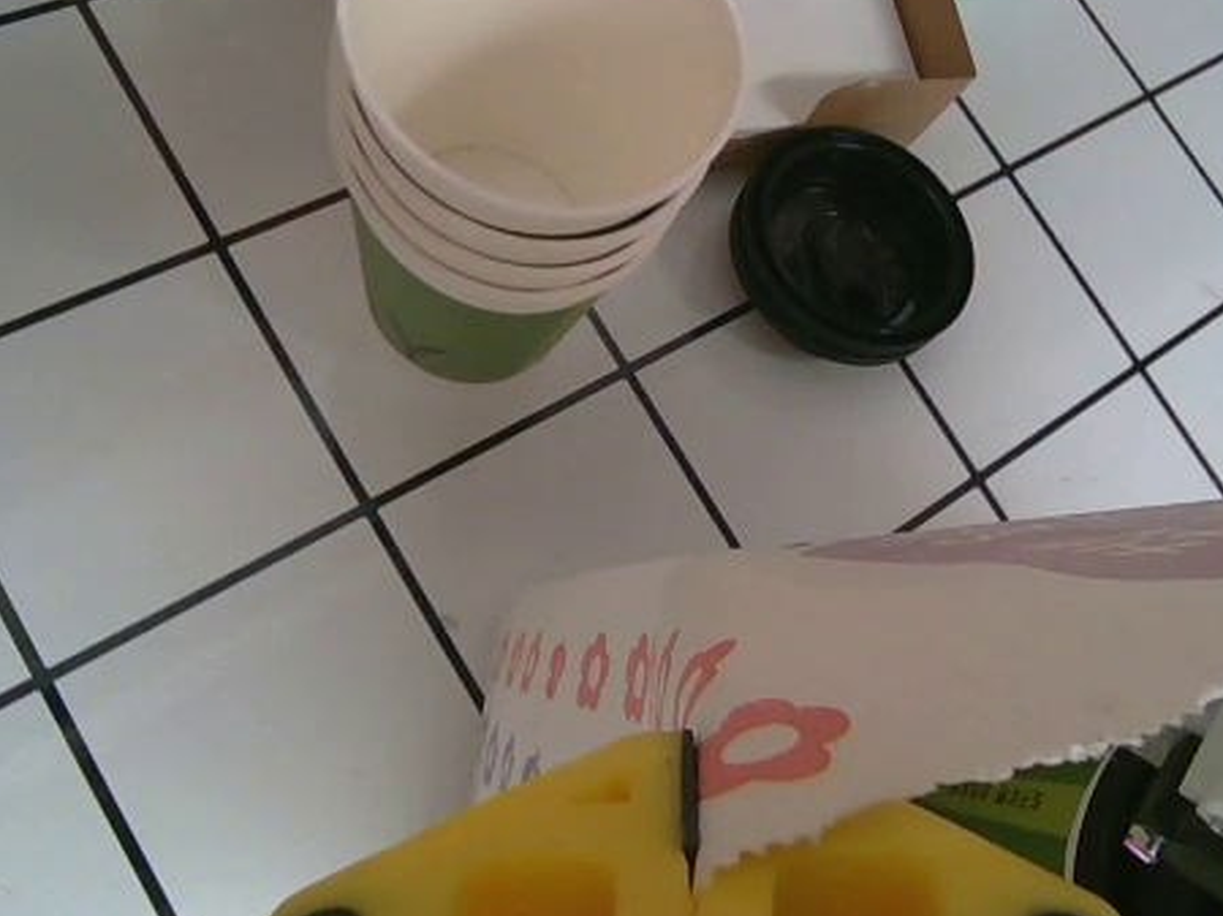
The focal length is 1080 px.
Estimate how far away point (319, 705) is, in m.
0.316
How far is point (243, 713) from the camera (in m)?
0.310
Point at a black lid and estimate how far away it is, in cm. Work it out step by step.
Position in the image: (852, 237)
Opposite edges: (763, 160), (936, 333)
Apparent span = √((936 - 763)² + (333 - 160)²) = 245 px
Physical span ≈ 8.8 cm
Distance from the camera = focal length × physical span / apparent span = 1080 × 8.8 / 245 = 38.8 cm
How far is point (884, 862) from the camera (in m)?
0.071
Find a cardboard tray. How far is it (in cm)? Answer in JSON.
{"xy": [892, 107], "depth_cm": 39.9}
